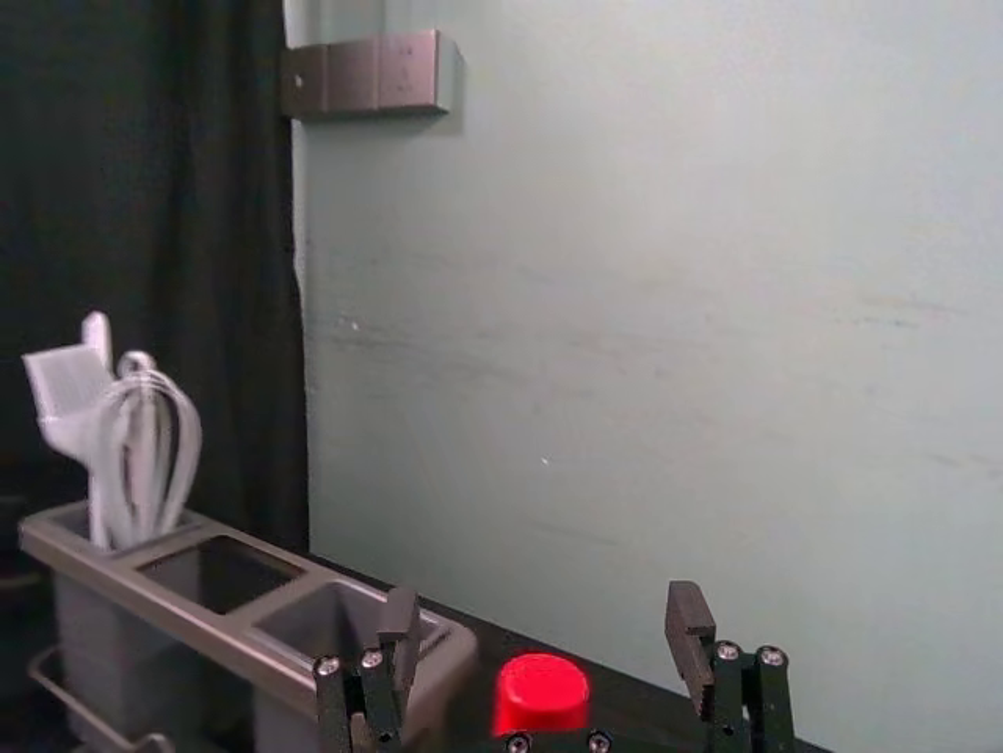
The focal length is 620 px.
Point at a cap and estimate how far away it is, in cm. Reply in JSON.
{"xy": [541, 694], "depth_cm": 19.8}
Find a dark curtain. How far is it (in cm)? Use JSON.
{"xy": [143, 206], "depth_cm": 79.7}
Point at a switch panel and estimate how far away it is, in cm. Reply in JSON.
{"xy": [364, 76], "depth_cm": 79.2}
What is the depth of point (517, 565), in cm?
85.6
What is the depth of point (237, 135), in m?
0.847
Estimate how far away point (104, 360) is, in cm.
31.1
